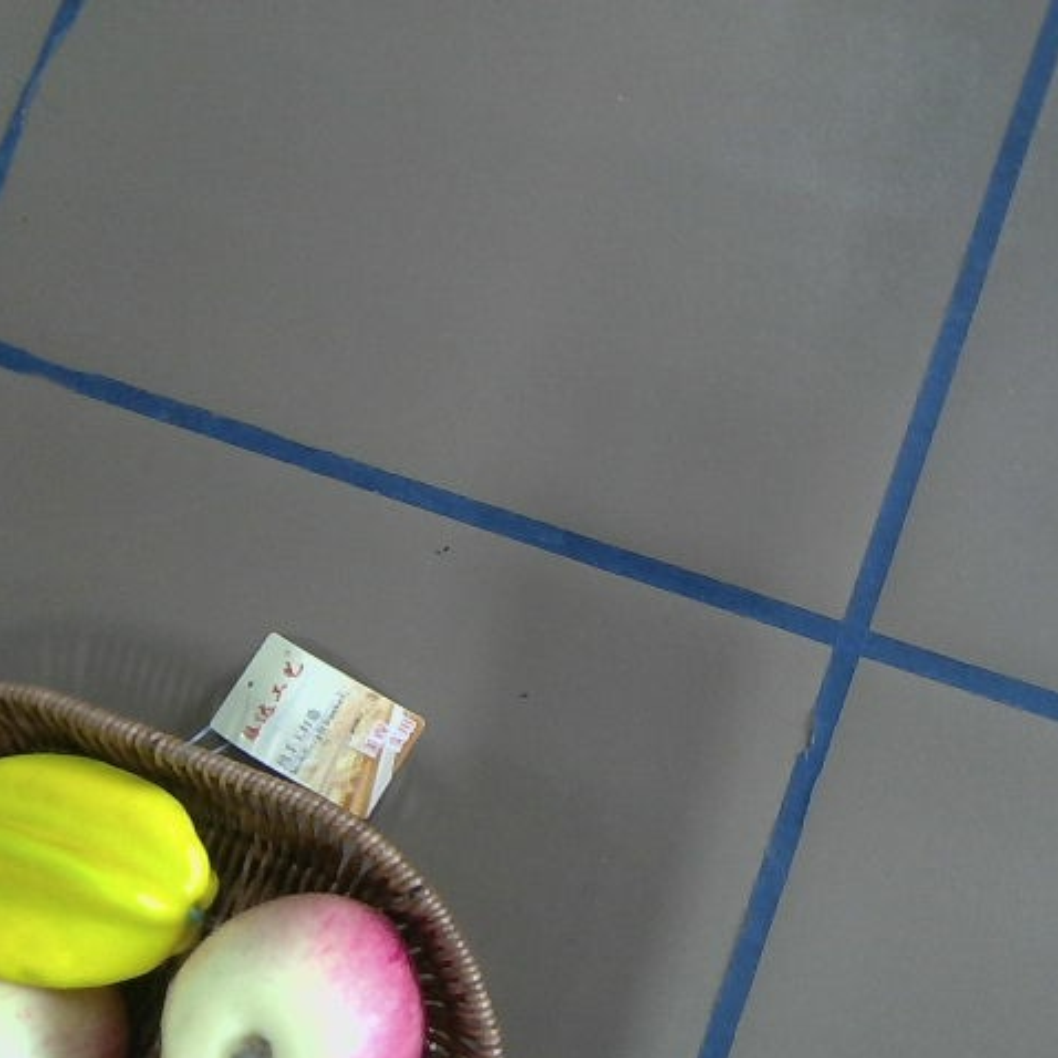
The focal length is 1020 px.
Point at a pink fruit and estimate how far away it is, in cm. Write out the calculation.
Location: (306, 979)
Edge pixels: (175, 977), (415, 977)
Size in pixels = 415 - 175 = 240 px
Real size ≈ 7.2 cm
Distance from the camera = focal length * real size / size in pixels = 1020 * 7.2 / 240 = 30.6 cm
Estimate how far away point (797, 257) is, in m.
0.400
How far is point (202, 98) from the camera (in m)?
0.430
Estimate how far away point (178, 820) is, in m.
0.348
